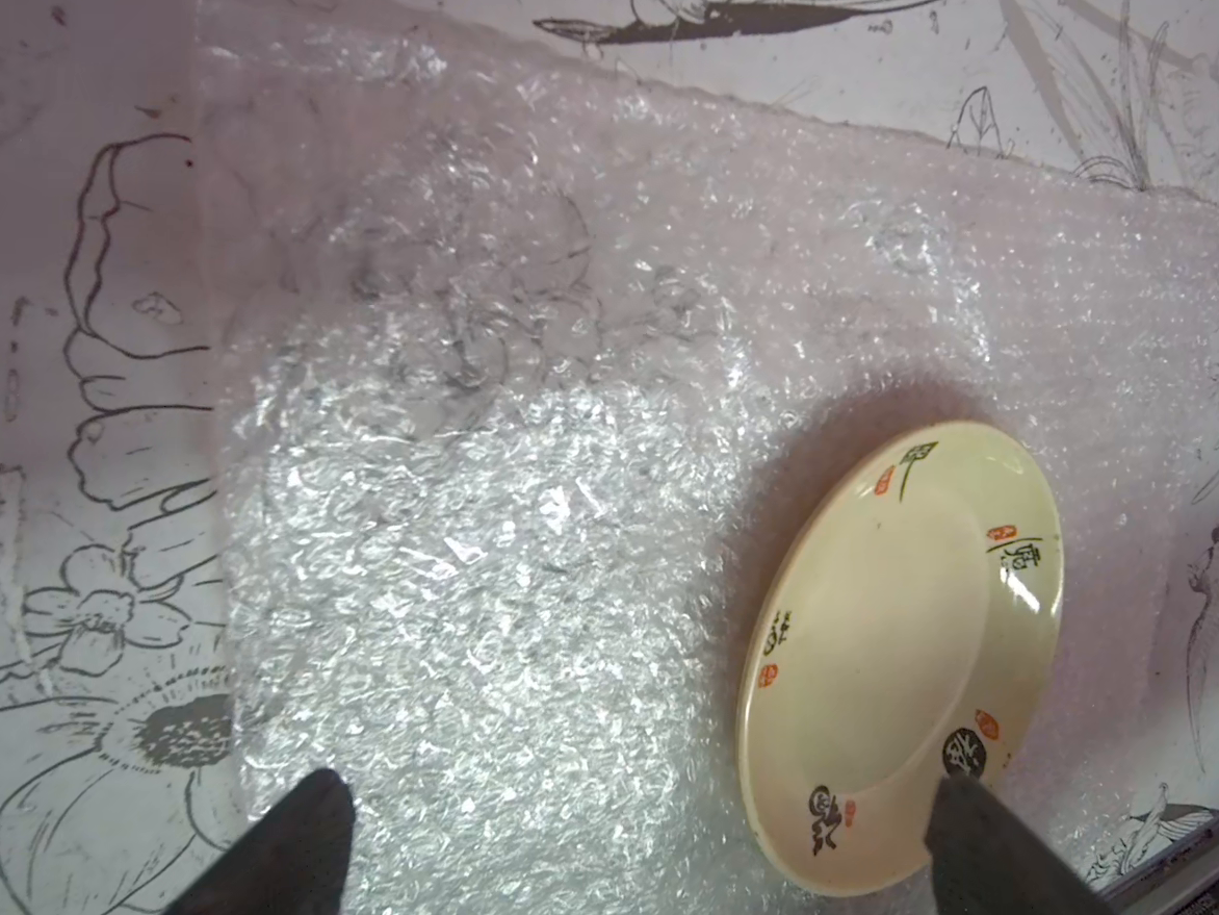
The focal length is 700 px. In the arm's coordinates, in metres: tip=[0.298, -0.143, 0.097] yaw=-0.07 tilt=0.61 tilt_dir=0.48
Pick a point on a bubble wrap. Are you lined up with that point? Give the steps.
Bubble wrap: pixel (525, 454)
Where the gripper would land if lowered straight down: (471, 589)
Error right in the image: about 0.014 m
Error up in the image: about 0.029 m
Image right, in the arm's axes = (cos(yaw), sin(yaw)) = (cos(-0.07), sin(-0.07)) = (0.998, -0.070)
Image up, in the arm's axes = (-sin(yaw), cos(yaw)) = (0.070, 0.998)
Move = error right * image right + error up * image up = 0.014 * (0.998, -0.070) + 0.029 * (0.070, 0.998) = (0.016, 0.028) m
Target = tip + move = (0.298, -0.143) + (0.016, 0.028) = (0.314, -0.115) m
Distance to move = sqrt(0.016^2 + 0.028^2) = 0.032 m
Lined up (within 0.02 m)? 0.032 >= 0.02, so no
